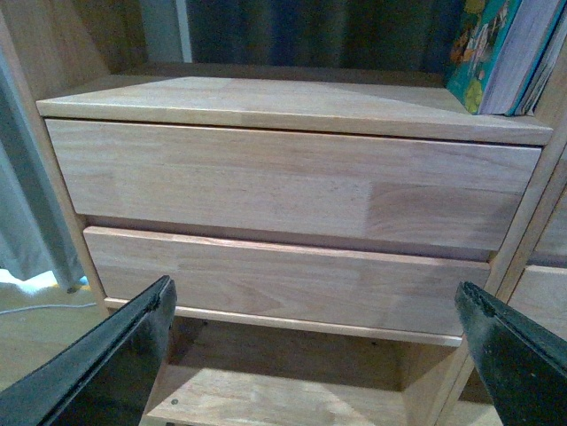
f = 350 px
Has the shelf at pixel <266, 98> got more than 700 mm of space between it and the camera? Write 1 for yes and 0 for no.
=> 0
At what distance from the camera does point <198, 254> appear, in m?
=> 0.484 m or so.
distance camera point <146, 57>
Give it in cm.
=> 64.3 cm from the camera.
